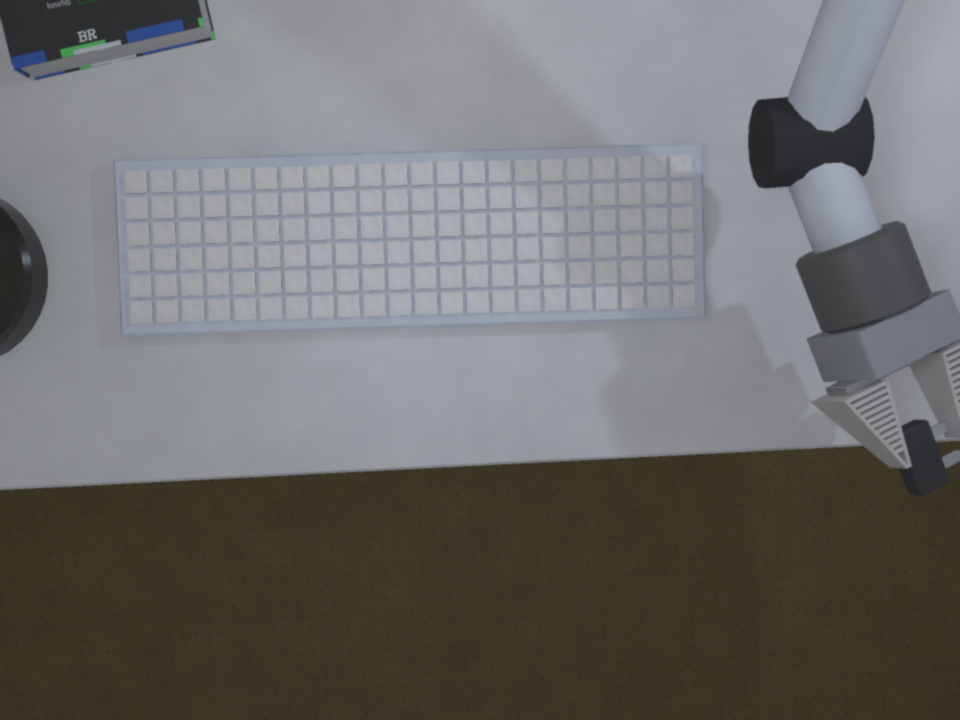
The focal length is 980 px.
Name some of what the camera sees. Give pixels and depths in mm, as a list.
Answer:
- charger [926, 457]: 636 mm

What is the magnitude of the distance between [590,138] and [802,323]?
0.698 ft

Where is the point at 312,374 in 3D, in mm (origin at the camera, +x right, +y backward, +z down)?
(-126, -736, 11)

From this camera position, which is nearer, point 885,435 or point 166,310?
point 885,435

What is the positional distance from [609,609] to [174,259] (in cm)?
106.3

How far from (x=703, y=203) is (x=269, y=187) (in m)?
0.320

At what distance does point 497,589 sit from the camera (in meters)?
1.559

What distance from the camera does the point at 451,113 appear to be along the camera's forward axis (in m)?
0.730

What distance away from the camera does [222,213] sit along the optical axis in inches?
28.10

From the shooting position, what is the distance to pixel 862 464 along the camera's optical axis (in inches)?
61.37

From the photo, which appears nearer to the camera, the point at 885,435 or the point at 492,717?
the point at 885,435

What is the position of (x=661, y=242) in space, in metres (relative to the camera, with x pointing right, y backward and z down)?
(0.134, -0.718, -0.087)

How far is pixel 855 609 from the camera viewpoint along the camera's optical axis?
5.142ft

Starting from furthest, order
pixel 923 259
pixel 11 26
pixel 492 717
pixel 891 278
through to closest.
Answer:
1. pixel 492 717
2. pixel 923 259
3. pixel 11 26
4. pixel 891 278

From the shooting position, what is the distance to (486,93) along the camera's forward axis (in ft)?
2.394

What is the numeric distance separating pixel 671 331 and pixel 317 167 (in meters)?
0.290

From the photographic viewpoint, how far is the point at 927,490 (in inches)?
25.00

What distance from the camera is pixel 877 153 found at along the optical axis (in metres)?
0.735
